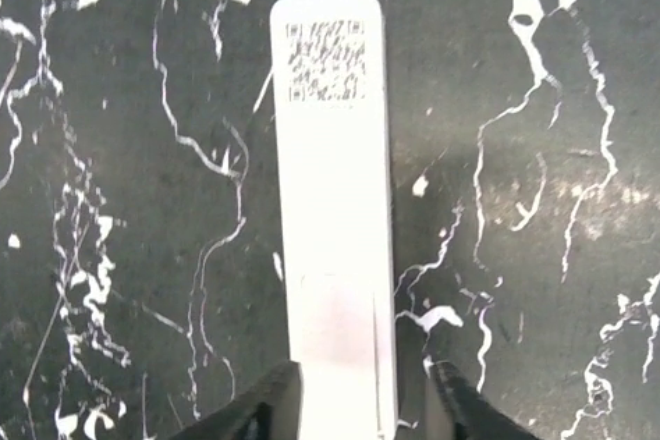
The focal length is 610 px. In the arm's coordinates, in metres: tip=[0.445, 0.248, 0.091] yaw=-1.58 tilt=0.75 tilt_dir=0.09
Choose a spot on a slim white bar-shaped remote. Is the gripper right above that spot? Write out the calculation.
Slim white bar-shaped remote: pixel (327, 28)
Where the gripper would land: (383, 334)
Error right in the image ≈ -0.016 m
Error up in the image ≈ 0.097 m
Image right, in the arm's axes = (cos(yaw), sin(yaw)) = (cos(-1.58), sin(-1.58)) = (-0.009, -1.000)
Image up, in the arm's axes = (-sin(yaw), cos(yaw)) = (1.000, -0.009)
Move = error right × image right + error up × image up = -0.016 × (-0.009, -1.000) + 0.097 × (1.000, -0.009) = (0.097, 0.015) m
Target = tip + move = (0.445, 0.248) + (0.097, 0.015) = (0.542, 0.263) m
Length of the move = √(0.097² + 0.015²) = 0.098 m
Lined up (within 0.02 m)? 0.098 ≥ 0.02, so no
